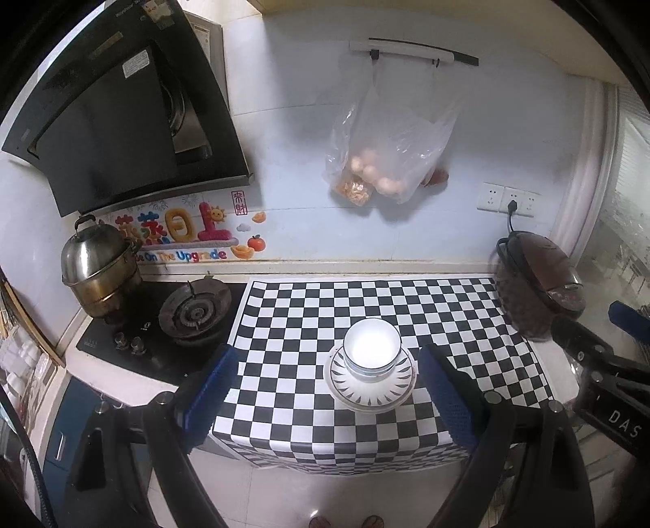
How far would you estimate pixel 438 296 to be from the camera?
73.1 centimetres

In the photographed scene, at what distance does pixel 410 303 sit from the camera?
0.718 meters

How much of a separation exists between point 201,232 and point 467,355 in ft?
2.984

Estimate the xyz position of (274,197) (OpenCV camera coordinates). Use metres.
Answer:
(-0.156, -0.222, 0.694)

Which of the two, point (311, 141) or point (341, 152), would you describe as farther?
point (311, 141)

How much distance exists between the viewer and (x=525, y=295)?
0.506m

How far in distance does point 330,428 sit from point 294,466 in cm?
28.0

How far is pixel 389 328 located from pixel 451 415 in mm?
414

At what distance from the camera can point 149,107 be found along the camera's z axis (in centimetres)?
31.5

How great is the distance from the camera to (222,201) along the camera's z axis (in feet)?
2.309

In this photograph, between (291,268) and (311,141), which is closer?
(311,141)

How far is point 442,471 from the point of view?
84.6 cm

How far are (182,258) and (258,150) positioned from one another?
0.525 metres

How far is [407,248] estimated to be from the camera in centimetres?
78.4

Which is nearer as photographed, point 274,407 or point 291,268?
point 274,407

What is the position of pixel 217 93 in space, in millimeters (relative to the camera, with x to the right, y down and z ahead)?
(-218, -359, 362)

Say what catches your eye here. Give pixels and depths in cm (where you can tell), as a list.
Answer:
- wall rail [410, 51]
- black range hood [122, 121]
- white ceramic bowl [371, 344]: 46.5 cm
- black gas hob [190, 314]: 67.5 cm
- black-and-white checkered mat [366, 300]: 73.7 cm
- lidded steel steamer pot [95, 268]

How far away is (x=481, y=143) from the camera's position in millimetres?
531
